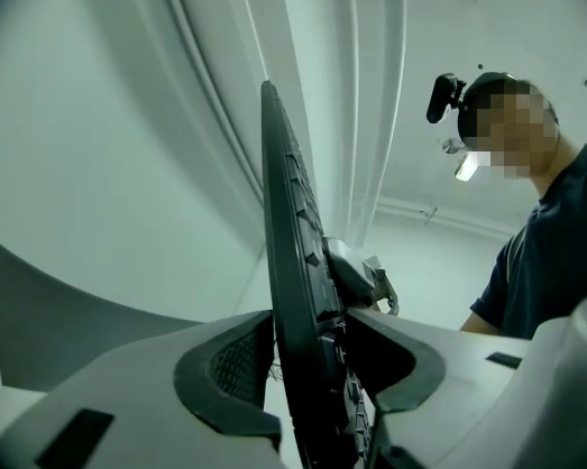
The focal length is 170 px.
Can you tell how far the surface at x=392, y=236 is from the camera? Round it.
=> 2.06 m from the camera.
Is the surface at x=350, y=176 in excess of 0.44 m from the lens? (yes/no)
=> Yes.
How far does the camera sit from the surface at x=399, y=325? Round it.
=> Looks like 0.07 m.
how far the surface at x=203, y=251 from the surface at x=259, y=191
Round it.
=> It's about 0.52 m.
Tell me the distance from the viewpoint to the surface at x=203, y=251. Round it.
=> Its depth is about 0.77 m.
how far the surface at x=392, y=236 from the surface at x=399, y=325
Round it.
=> 2.36 m
Between the surface at x=462, y=248 and the surface at x=259, y=191, which is nearer the lens?
=> the surface at x=259, y=191
Range to the surface at x=386, y=200? Round it.
=> The camera is 2.22 m from the surface at x=386, y=200.
